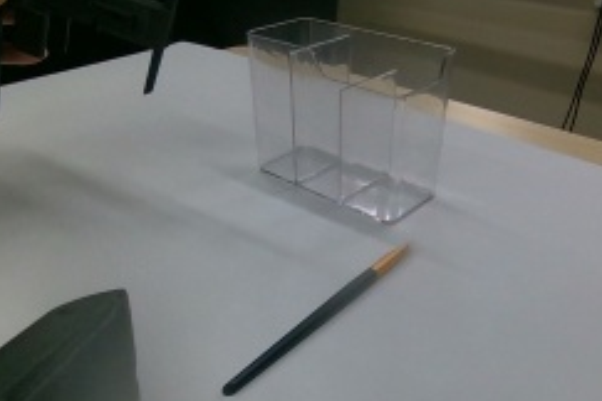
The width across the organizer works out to 130 mm.
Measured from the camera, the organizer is 335 mm away.
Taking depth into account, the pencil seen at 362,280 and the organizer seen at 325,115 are 113 mm apart.
